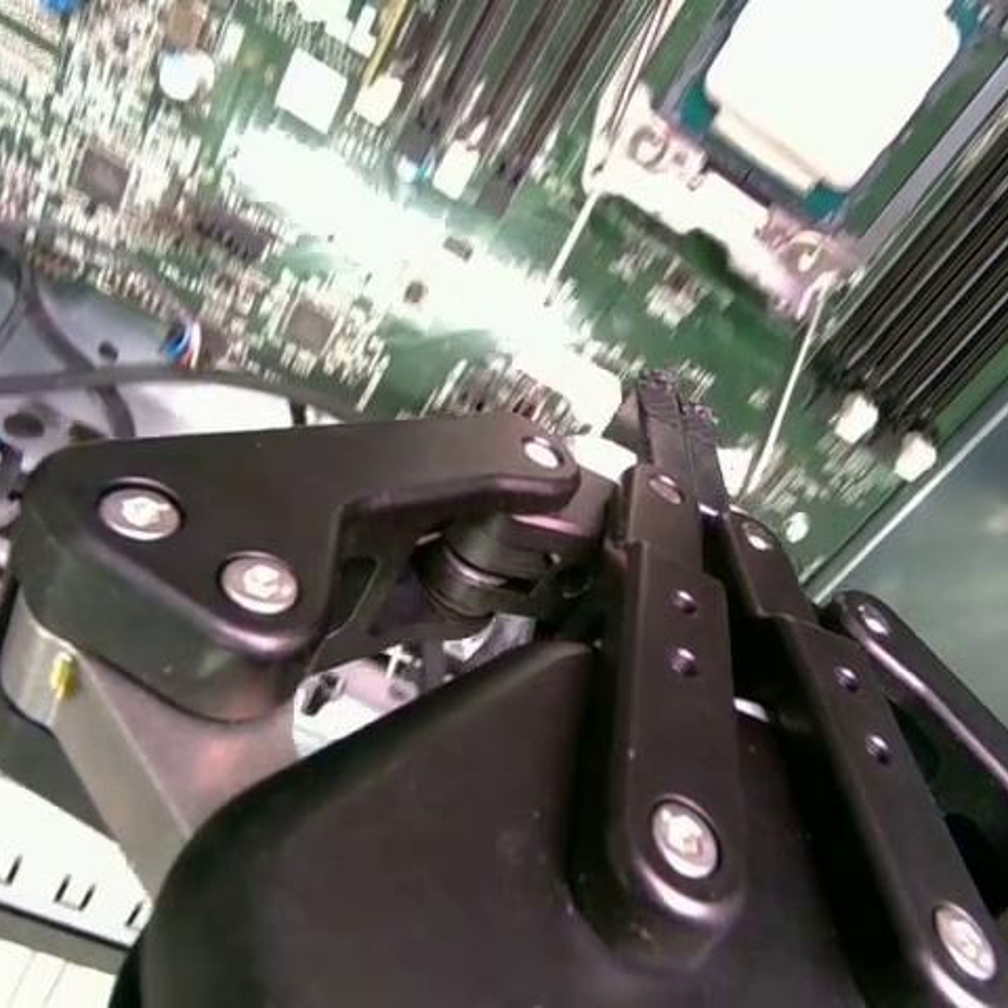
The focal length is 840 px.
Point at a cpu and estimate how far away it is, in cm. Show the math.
Position in the image: (843, 72)
Edges: (704, 97), (925, 97)
Size in the image = 925 - 704 = 221 px
True size ≈ 4.8 cm
Depth = focal length · true size / size in the image = 840 · 4.8 / 221 = 18.2 cm
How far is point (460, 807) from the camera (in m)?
0.06
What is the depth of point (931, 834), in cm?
7.6
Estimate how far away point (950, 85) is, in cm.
18.5
